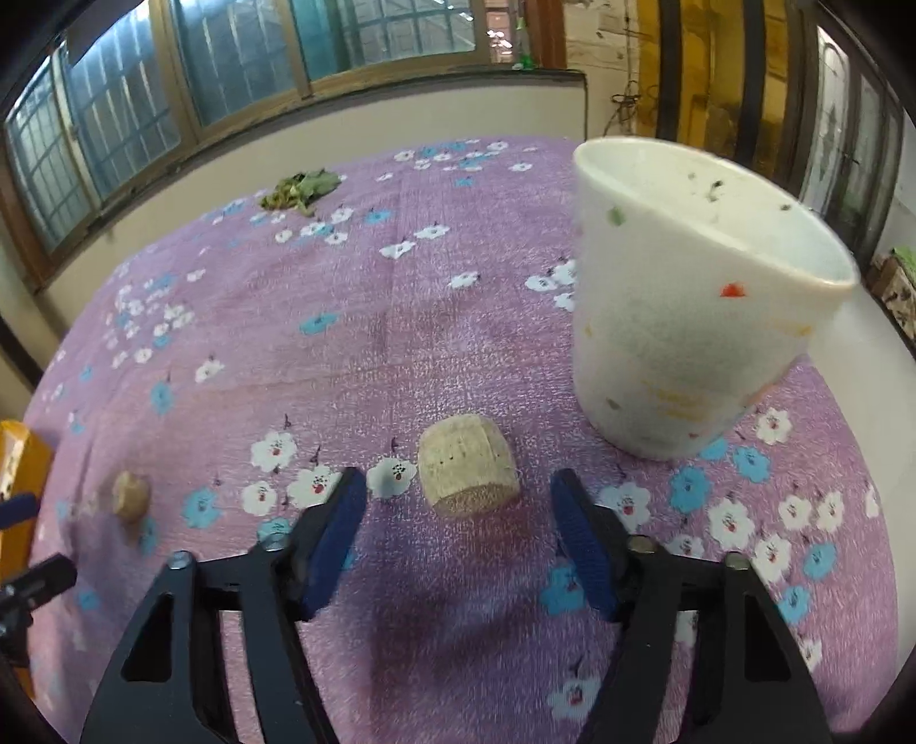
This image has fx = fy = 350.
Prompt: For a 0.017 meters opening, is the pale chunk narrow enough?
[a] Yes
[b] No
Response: b

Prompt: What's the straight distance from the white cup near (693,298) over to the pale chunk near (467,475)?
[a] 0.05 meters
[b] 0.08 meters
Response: b

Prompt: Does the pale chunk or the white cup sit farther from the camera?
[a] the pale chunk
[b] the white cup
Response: a

